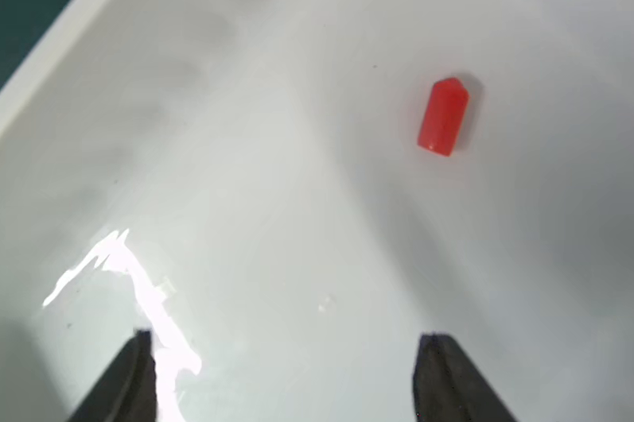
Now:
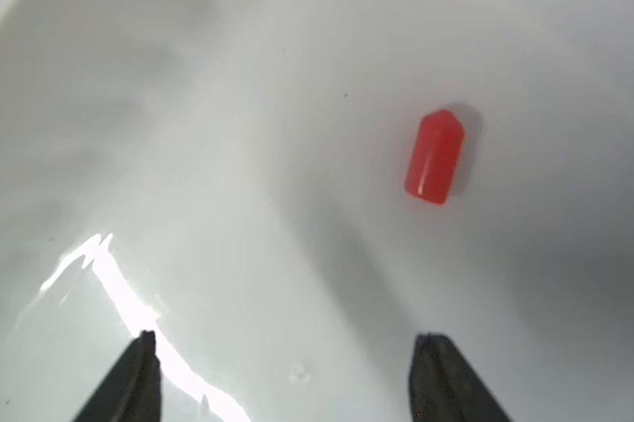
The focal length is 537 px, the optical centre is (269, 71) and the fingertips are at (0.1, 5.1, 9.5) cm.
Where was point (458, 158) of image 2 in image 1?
[462, 118]
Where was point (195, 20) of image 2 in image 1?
[252, 0]
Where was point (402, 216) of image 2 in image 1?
[419, 164]
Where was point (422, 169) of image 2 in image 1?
[432, 127]
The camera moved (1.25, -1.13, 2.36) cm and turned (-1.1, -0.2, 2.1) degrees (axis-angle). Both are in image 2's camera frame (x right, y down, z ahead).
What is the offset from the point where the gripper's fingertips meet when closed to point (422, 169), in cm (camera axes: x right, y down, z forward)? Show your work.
In image 1: (432, 127)
Lens distortion: small
With the camera's turn undone = (432, 127) rotated by (1.1, 0.2, -2.1) degrees = (436, 111)
Disparity in y = 111 - 169 = -58 px
Pixels from centre = 111 - 71 = 40 px
Depth = (focal length * move down - pixels from centre * move ahead) / disparity = (537 * (-1.13) - 40 * 2.36) / (-58) = (-606.81 - 94.4) / (-58) = -701.21 / (-58) = 12.1 cm
Right of the camera = (x - centre x) * depth / focal length = (422 - 269) * 12.1 / 537 = 3.4 cm
Down from the camera = (y - centre y) * depth / focal length = (169 - 71) * 12.1 / 537 = 2.2 cm
From the fingertips = (right, down, depth) - fingertips = (3.4, 2.2, 12.1) - (0.1, 5.1, 9.5) = (3.3, -2.9, 2.6) cm
Between the fingers? no
